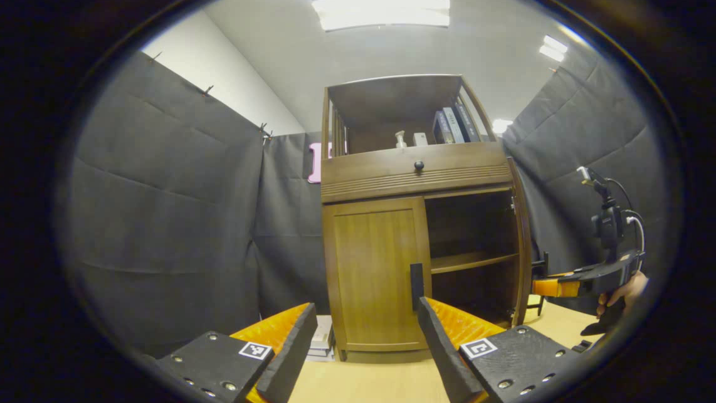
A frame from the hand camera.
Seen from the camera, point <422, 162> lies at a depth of 56.3 centimetres.
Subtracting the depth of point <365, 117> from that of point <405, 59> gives 71.4 centimetres.
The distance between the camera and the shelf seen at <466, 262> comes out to 50.7 centimetres.
